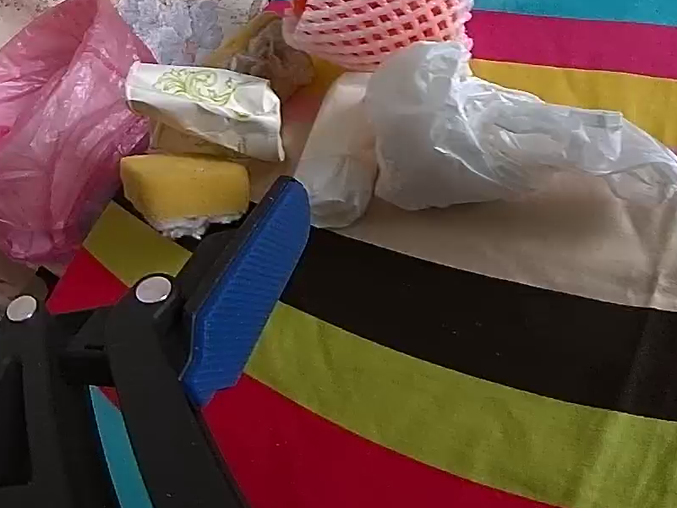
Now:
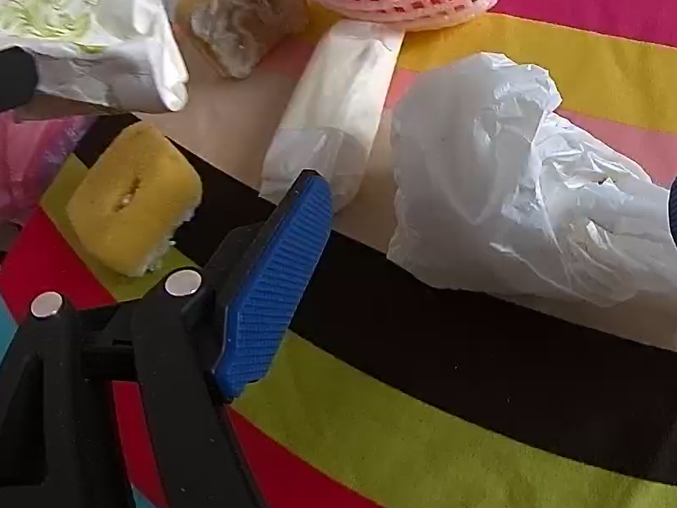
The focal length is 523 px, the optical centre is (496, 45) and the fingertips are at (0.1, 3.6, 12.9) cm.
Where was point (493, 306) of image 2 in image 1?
[473, 280]
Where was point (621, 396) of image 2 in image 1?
[587, 344]
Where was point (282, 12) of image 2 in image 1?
[291, 66]
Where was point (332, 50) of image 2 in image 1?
[339, 96]
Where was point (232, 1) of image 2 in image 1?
[248, 58]
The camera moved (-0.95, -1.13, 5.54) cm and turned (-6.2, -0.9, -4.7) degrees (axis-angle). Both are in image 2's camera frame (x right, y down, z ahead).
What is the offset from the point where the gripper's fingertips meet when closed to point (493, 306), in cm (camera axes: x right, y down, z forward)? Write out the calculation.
Same point in image 1: (473, 280)
Lens distortion: noticeable, but triangulation still works here
Corrected for the turn = (473, 280) rotated by (6.2, 0.9, 4.7) degrees = (466, 213)
Disparity in y = 213 - 306 = -93 px
Pixels from centre = 213 - 45 = 168 px
Depth = (focal length × move down - pixels from centre × move ahead) / disparity = (523 × (-1.13) - 168 × 5.54) / (-93) = (-590.99 - 930.72) / (-93) = -1521.71 / (-93) = 16.4 cm
Right of the camera ≈ -0.1 cm
Down from the camera ≈ 9.0 cm
From the fingertips = (right, down, depth) - fingertips = (-0.1, 9.0, 16.4) - (0.1, 3.6, 12.9) = (-0.2, 5.4, 3.5) cm
Would closing now pinch that exact spot? no
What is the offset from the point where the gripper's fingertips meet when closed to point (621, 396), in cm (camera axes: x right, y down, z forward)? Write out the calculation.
Same point in image 1: (587, 344)
Lens distortion: too large to triangulate
Estimated depth ≈ 13.5 cm
Right of the camera ≈ 4.0 cm
Down from the camera ≈ 11.2 cm
From the fingertips = (right, down, depth) - fingertips = (4.0, 11.2, 13.5) - (0.1, 3.6, 12.9) = (3.9, 7.6, 0.6) cm
Would closing now pinch that exact spot? no
